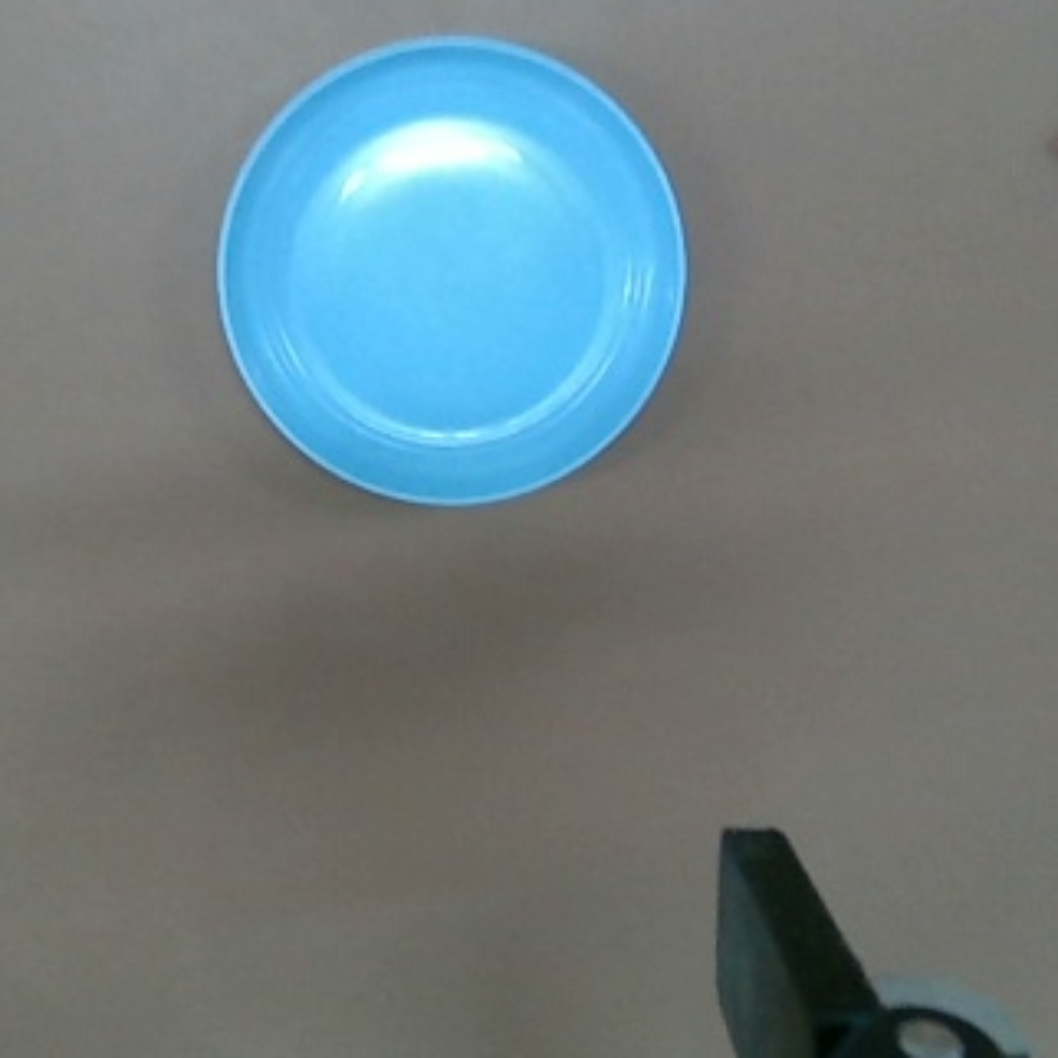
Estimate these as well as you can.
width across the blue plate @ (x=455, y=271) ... 7.8 inches
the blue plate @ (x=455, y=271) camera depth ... 21.8 inches
